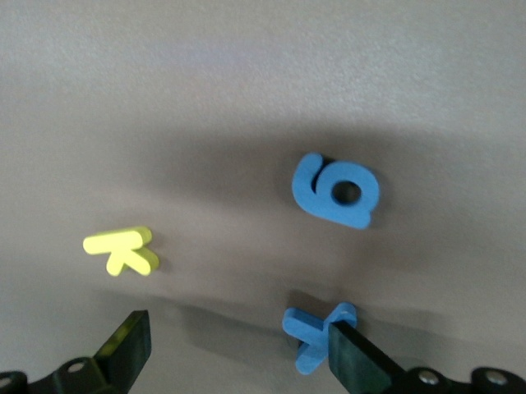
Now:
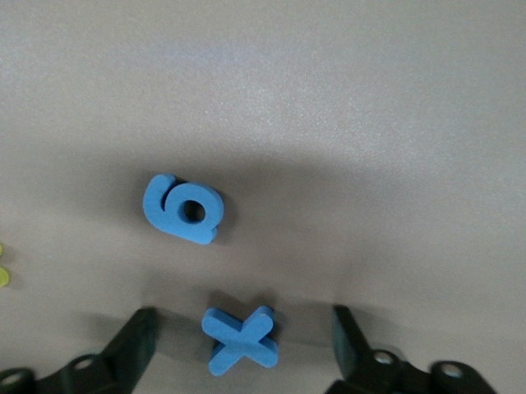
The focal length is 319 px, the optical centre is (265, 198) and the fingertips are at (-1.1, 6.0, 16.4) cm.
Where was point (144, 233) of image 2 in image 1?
[288, 218]
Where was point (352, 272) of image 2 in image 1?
out of view
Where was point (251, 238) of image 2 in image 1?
[410, 222]
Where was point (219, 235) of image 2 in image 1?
[375, 219]
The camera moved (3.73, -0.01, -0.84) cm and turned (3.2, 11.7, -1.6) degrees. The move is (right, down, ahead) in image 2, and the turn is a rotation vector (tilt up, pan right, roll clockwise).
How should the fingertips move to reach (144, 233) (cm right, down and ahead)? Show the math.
Same point in image 1: (288, 218)
Lens distortion: small
Corrected for the turn = (288, 218) rotated by (-3.2, -11.7, 1.6) degrees = (222, 236)
Shift in x = 222 - 144 = 78 px
Pixels from centre = 222 - 265 = -43 px
Depth = (focal length × move right - pixels from centre × move ahead) / shift = (319 × 3.73 - (-43) × (-0.84)) / 78 = (1189.87 - 36.12) / 78 = 1153.75 / 78 = 14.8 cm
Right of the camera = (x - centre x) × depth / focal length = (144 - 265) × 14.8 / 319 = -5.6 cm
Down from the camera = (y - centre y) × depth / focal length = (233 - 198) × 14.8 / 319 = 1.6 cm
Offset = (right, down, depth) - fingertips = (-5.6, 1.6, 14.8) - (-1.1, 6.0, 16.4) = (-4.5, -4.4, -1.6) cm
Between the fingers? no
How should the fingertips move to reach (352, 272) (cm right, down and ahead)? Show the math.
Same point in image 1: out of view, so can't triangulate
Estimated depth ≈ 14.7 cm
Right of the camera = (x - centre x) × depth / focal length = (352 - 265) × 14.7 / 319 = 4.0 cm
Down from the camera = (y - centre y) × depth / focal length = (272 - 198) × 14.7 / 319 = 3.4 cm
Offset = (right, down, depth) - fingertips = (4.0, 3.4, 14.7) - (-1.1, 6.0, 16.4) = (5.1, -2.6, -1.7) cm
Between the fingers? no
